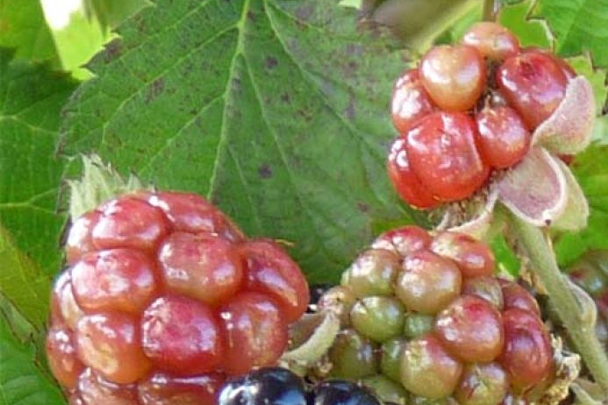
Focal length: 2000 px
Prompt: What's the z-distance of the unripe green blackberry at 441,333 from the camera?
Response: The camera is 14.1 centimetres from the unripe green blackberry at 441,333.

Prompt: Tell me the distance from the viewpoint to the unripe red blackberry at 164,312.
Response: 13.8 centimetres from the camera.

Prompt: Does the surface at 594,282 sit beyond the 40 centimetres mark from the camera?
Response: nope

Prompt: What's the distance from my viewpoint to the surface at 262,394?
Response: Close to 13.2 centimetres.

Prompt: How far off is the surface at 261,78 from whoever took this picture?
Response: Somewhere near 17.1 centimetres.

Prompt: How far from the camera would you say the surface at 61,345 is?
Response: Somewhere near 14.2 centimetres.

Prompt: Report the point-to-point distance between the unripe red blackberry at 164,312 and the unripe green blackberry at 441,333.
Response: About 2.0 centimetres apart.

